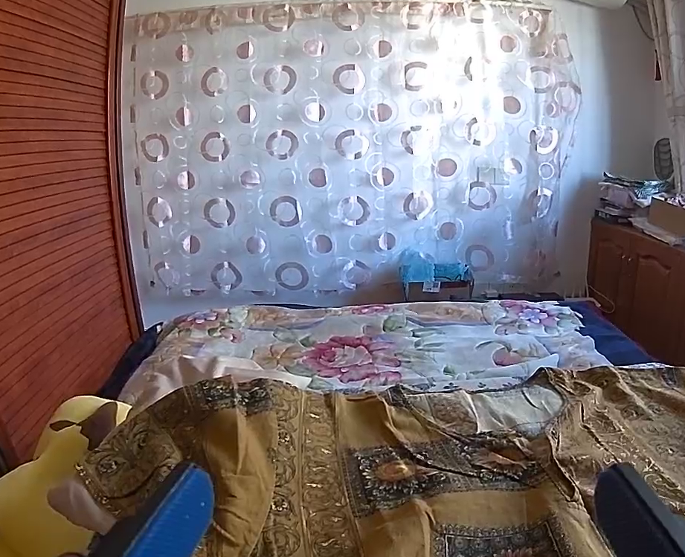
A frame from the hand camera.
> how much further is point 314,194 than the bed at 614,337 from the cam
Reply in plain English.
Approximately 3 feet.
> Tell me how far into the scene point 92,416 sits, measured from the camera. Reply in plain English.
2 feet or so.
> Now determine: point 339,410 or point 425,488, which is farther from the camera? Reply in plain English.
Point 339,410, it's more distant.
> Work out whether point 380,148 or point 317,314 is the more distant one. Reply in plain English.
Point 380,148 is the more distant one.
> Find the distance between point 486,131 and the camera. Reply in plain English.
Around 7 feet.
